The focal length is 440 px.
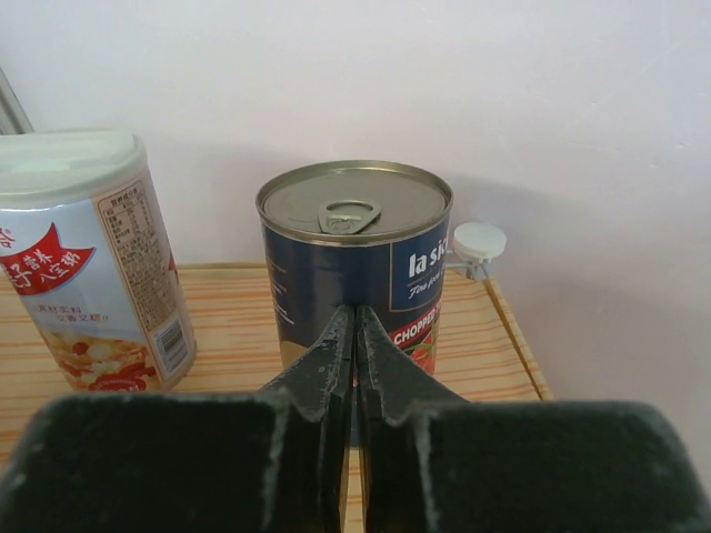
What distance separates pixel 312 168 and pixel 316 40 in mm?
162

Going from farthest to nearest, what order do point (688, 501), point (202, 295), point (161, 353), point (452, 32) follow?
point (202, 295)
point (452, 32)
point (161, 353)
point (688, 501)

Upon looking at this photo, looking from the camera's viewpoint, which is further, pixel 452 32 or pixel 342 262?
pixel 452 32

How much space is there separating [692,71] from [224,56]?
0.305m

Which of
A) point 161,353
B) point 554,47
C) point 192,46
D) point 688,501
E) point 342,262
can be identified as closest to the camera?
point 688,501

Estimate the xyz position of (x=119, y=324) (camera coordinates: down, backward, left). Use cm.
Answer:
(2.5, -18.6, 10.4)

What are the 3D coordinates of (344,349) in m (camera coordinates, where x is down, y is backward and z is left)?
(0.020, -0.103, 0.003)

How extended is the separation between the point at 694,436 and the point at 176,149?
1.664 ft

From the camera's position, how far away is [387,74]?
0.930 feet

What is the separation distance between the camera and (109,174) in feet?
0.523

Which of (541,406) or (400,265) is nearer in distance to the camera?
(541,406)

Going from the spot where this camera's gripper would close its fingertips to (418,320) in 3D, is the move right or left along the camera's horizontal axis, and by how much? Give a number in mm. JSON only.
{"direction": "right", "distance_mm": 23}

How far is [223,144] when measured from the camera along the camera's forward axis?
0.392 m

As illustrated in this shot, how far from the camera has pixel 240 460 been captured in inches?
1.23

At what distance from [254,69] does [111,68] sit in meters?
0.182

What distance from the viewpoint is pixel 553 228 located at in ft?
0.936

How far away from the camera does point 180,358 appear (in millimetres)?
222

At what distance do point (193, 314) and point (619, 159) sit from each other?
26.8 centimetres

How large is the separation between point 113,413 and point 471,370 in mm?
216

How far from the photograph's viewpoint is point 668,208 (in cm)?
24.5

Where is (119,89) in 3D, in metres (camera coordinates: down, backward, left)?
(-0.174, -0.423, 0.236)

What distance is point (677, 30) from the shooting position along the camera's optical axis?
206 mm

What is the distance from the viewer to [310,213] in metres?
0.149

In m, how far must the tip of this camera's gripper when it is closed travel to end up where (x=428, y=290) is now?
0.028

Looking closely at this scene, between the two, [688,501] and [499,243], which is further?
[499,243]

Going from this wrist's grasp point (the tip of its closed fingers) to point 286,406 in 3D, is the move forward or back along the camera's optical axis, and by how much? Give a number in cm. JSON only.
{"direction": "back", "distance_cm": 11.6}

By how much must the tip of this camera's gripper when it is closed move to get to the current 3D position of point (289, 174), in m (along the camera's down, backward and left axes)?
(-0.053, -0.024, 0.026)
